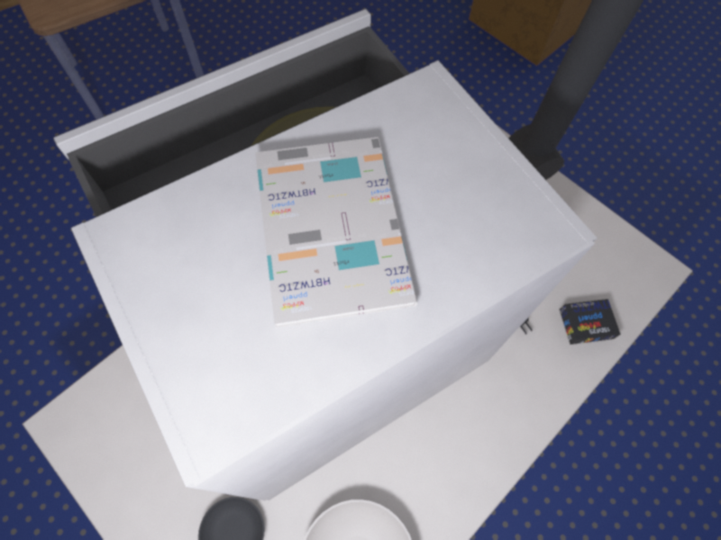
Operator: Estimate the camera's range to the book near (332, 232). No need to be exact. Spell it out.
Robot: Fifty-three centimetres.
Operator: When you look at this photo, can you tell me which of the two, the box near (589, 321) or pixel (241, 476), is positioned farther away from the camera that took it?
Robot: The box near (589, 321).
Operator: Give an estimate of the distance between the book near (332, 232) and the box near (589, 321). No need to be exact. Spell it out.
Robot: Sixty-three centimetres.
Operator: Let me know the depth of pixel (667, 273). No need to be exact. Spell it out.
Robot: One hundred four centimetres.
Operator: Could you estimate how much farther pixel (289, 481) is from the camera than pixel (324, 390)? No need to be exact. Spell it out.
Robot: Thirty-two centimetres.
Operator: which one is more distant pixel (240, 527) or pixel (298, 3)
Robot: Pixel (298, 3).
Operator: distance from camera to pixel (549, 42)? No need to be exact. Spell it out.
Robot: Two hundred two centimetres.
